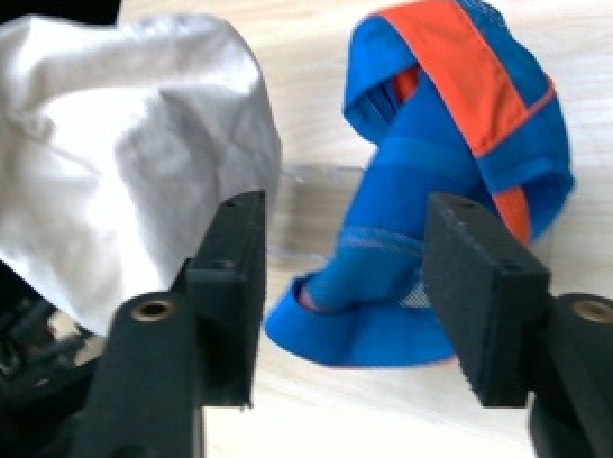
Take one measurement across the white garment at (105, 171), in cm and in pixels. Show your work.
True size: about 16.4 cm
Endpoints: (72, 314), (141, 24)
Size in the image = sqrt((141 - 72)^2 + (314 - 24)^2) = 298 px
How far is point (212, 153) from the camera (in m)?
0.278
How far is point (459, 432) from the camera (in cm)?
32.9
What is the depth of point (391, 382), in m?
0.362
